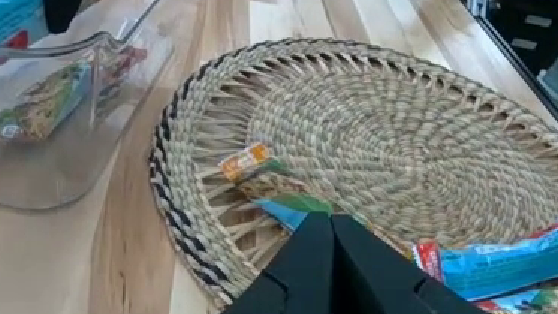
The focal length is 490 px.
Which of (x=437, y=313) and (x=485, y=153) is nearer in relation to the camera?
(x=437, y=313)

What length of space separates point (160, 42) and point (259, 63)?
0.09 metres

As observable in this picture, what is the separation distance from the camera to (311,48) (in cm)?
46.1

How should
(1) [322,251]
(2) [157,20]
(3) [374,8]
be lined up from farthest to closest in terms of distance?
(3) [374,8] > (2) [157,20] > (1) [322,251]

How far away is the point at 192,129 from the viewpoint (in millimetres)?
338

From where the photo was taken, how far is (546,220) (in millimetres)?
352

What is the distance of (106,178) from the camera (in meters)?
0.29

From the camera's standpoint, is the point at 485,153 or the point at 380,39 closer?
the point at 485,153

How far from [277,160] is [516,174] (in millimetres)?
205

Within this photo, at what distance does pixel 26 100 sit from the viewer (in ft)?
0.95

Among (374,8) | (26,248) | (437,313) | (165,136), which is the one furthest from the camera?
(374,8)

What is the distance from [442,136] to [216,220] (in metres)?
0.22

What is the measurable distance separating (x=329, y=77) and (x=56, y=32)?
0.730 ft

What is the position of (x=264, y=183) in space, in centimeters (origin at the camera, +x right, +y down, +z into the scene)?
(-0.9, 1.7, 31.2)

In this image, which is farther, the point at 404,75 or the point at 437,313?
the point at 404,75

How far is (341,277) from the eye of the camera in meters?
0.09

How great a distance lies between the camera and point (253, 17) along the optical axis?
50.0 cm

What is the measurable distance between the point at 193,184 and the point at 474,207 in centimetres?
20.0

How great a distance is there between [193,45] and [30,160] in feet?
0.62

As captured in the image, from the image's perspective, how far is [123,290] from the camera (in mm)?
240

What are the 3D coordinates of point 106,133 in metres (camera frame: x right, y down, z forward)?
(-0.113, -0.015, 0.321)

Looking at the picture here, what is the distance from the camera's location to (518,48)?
814mm

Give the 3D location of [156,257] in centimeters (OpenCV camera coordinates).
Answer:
(-6.5, 5.3, 25.8)
